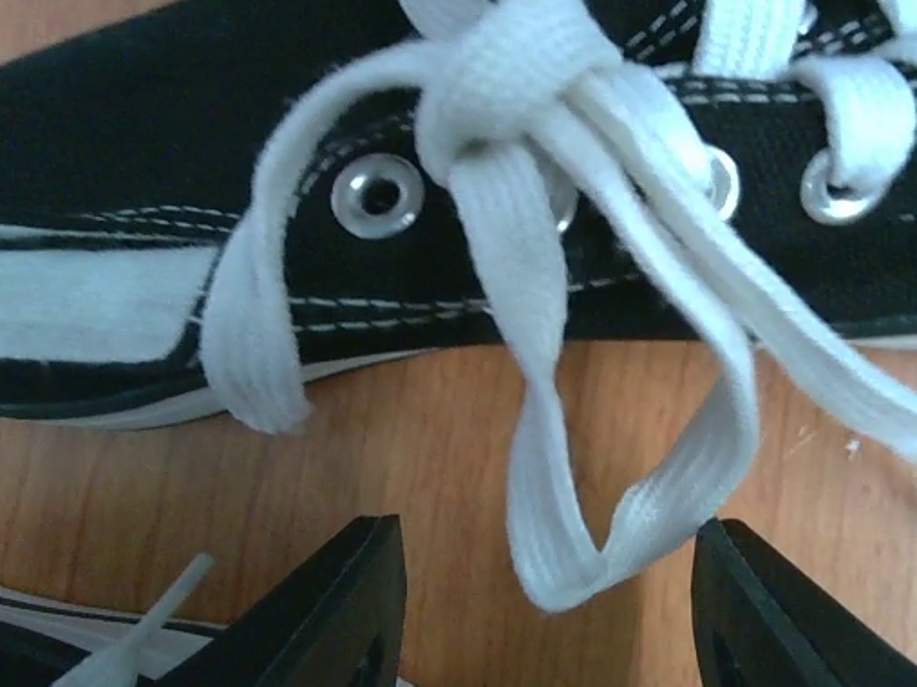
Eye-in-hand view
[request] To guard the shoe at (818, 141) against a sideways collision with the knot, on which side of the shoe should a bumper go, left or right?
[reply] left
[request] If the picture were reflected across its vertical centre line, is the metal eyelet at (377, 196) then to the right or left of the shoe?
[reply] right
